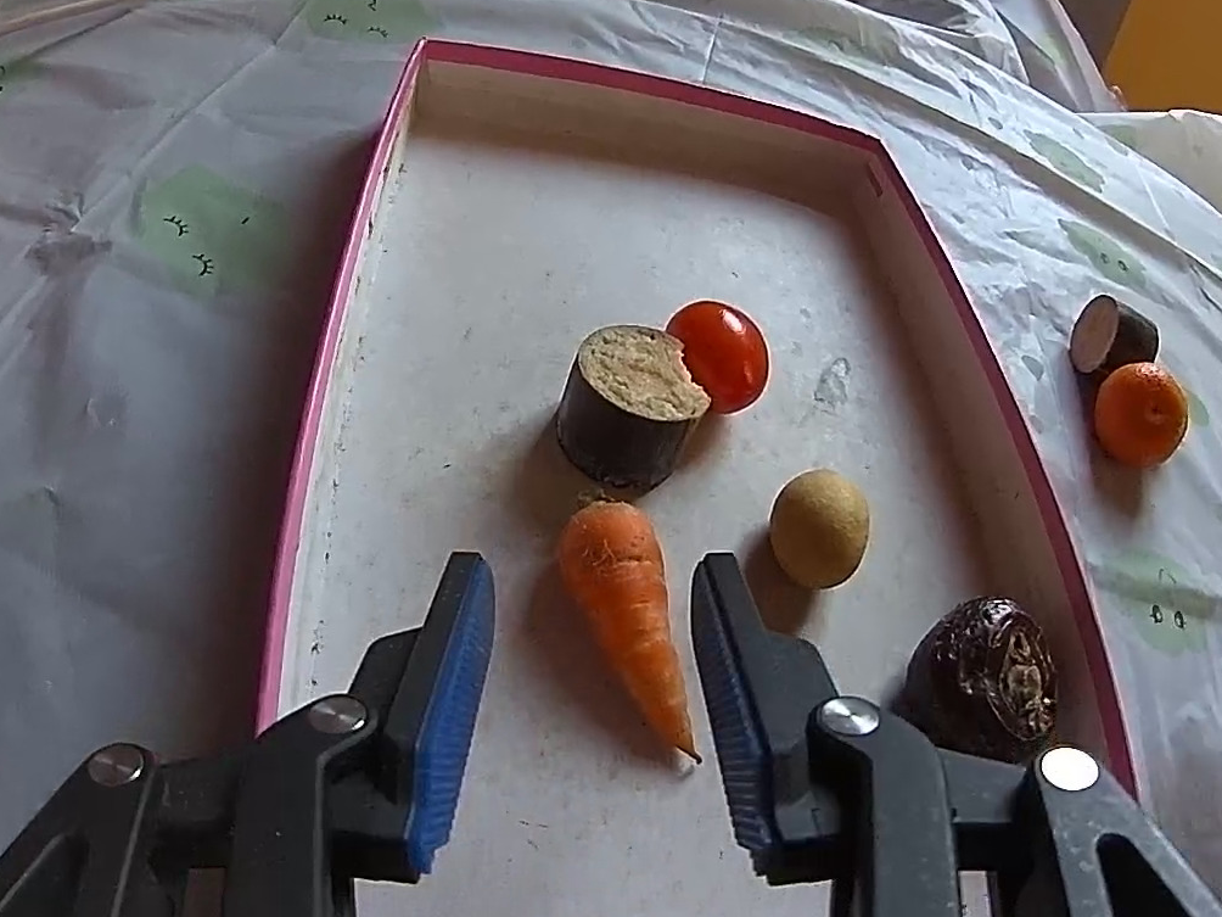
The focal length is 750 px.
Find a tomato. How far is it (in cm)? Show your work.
Pixel: (726, 351)
Endpoints: (697, 301), (752, 402)
Apparent span = √((752 - 697)² + (402 - 301)²) = 115 px
Physical span ≈ 3.0 cm
Distance from the camera = focal length · physical span / apparent span = 750 · 3.0 / 115 = 19.6 cm
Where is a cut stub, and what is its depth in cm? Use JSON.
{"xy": [631, 406], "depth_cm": 16.7}
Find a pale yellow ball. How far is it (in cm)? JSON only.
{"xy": [820, 521], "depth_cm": 16.5}
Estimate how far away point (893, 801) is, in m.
0.062
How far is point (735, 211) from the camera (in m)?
0.267
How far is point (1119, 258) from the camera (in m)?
0.339
